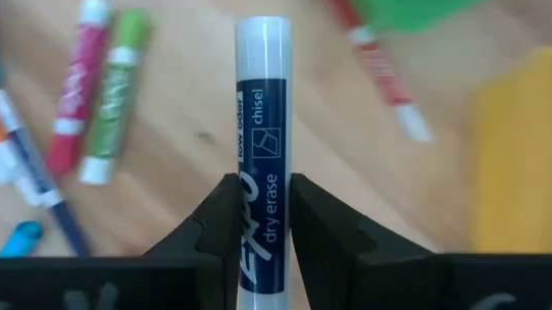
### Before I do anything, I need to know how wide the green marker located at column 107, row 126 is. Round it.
2 centimetres

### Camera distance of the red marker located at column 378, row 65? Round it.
23 centimetres

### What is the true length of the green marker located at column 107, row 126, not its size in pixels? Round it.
12 centimetres

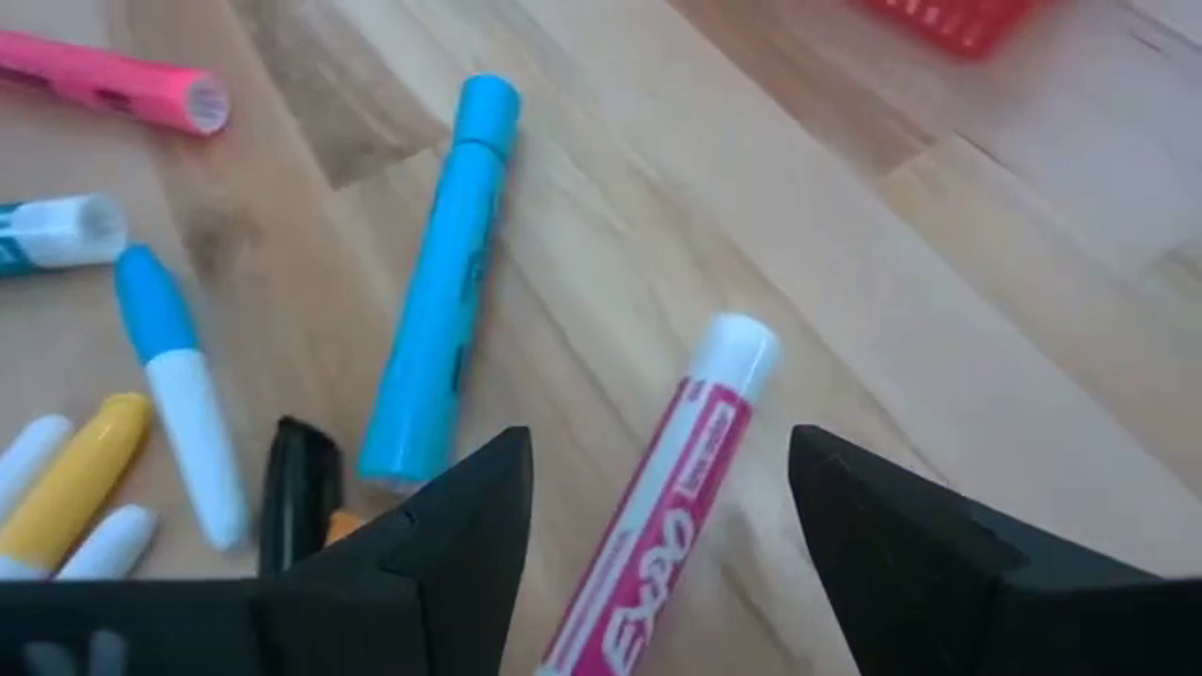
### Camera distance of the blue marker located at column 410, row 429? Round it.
13 centimetres

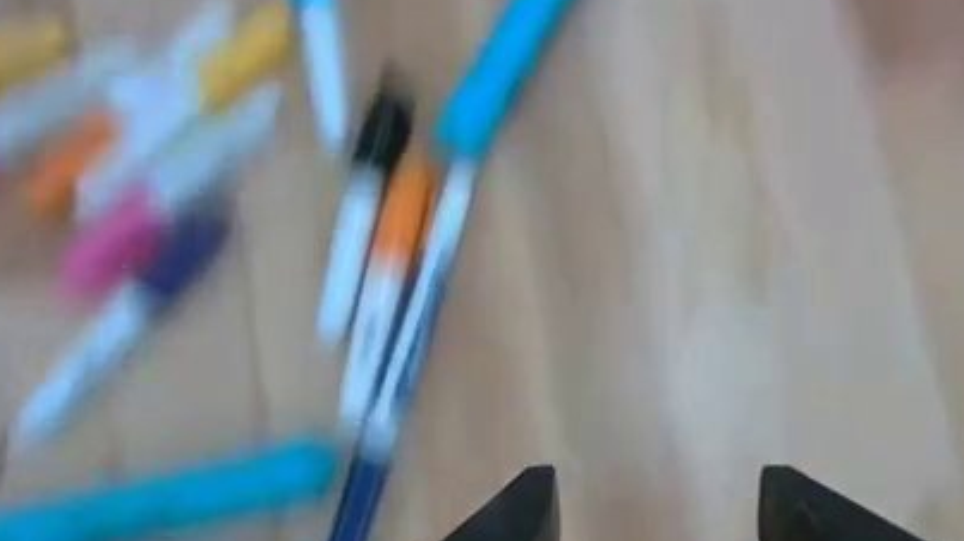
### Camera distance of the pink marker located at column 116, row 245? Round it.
23 centimetres

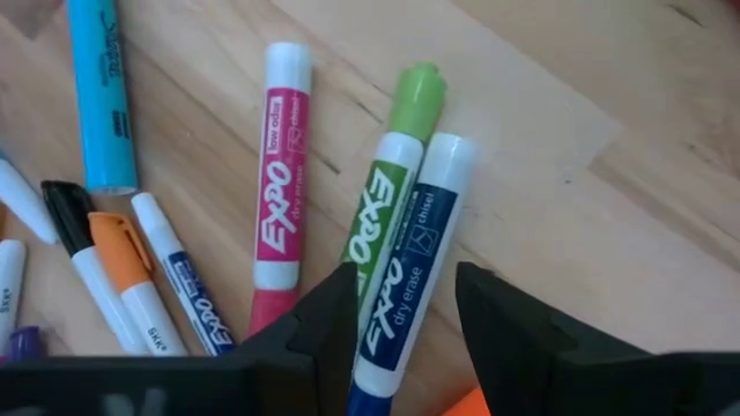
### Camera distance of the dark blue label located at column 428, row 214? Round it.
13 centimetres

